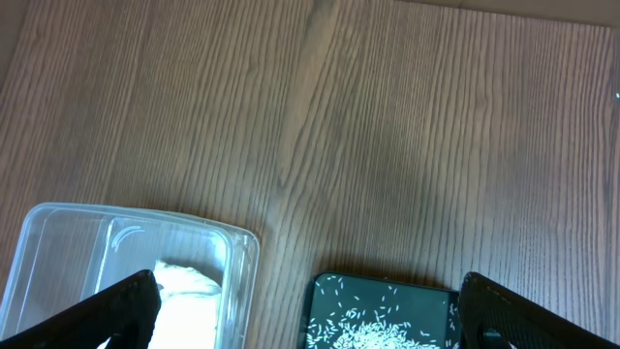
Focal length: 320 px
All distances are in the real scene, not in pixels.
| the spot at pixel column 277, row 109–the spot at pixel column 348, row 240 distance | 17.9 cm |
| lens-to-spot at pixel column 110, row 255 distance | 36.9 cm |
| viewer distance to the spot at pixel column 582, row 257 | 34.8 cm |
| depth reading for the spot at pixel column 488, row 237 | 35.6 cm |
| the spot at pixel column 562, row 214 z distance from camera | 35.6 cm |
